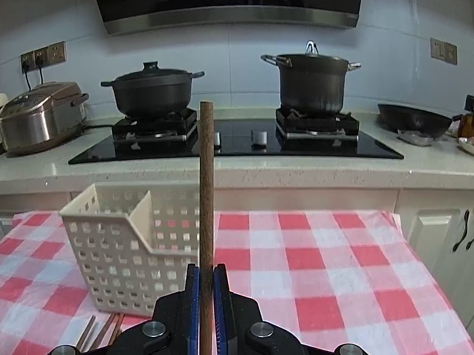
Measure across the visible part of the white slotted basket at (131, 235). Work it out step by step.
Actual span ≈ 15.7 cm
Edges: (129, 183), (129, 313)
Span in pixels = 313 - 183 = 130 px
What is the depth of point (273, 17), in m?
0.801
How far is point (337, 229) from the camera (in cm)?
47.7
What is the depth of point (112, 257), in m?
0.286
